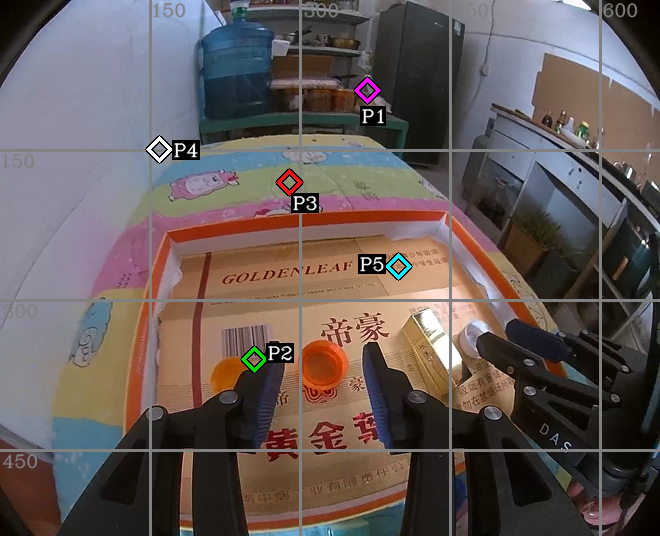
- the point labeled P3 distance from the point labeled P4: 0.313 meters
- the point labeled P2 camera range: 0.155 meters
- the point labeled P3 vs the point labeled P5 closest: The point labeled P5
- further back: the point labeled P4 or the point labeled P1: The point labeled P1
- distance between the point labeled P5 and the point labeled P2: 0.153 meters
